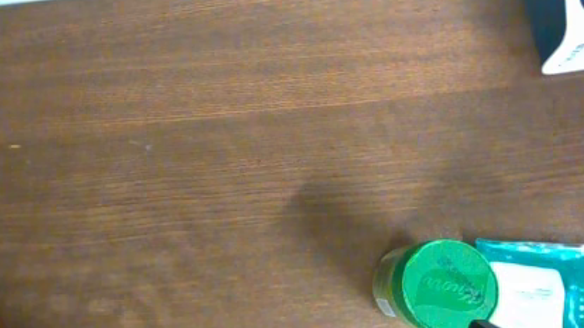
Depth estimate for the spot at pixel (160, 97), please. Use a full sentence. Looking through the camera, the spot at pixel (160, 97) is about 0.435 m away.
Determine the distance from the spot at pixel (538, 117) to the spot at pixel (160, 97). Use a full sentence. The spot at pixel (538, 117) and the spot at pixel (160, 97) sit about 0.355 m from each other.
How distant is the spot at pixel (535, 148) from the spot at pixel (217, 265)? Use a full sentence. Measured in 3D, the distance from the spot at pixel (217, 265) to the spot at pixel (535, 148) is 0.307 m.
Which of the two, the spot at pixel (535, 148) or the spot at pixel (99, 314), is further from the camera? Use a full sentence. Of the spot at pixel (535, 148) and the spot at pixel (99, 314), the more remote from the camera is the spot at pixel (535, 148).
need distance the spot at pixel (134, 190) to the spot at pixel (99, 314)
Use a full sentence. The segment joining the spot at pixel (134, 190) and the spot at pixel (99, 314) has a length of 0.114 m.
What's the z-distance of the spot at pixel (191, 42) from the camera? Tell me briefly. The spot at pixel (191, 42) sits 0.452 m from the camera.
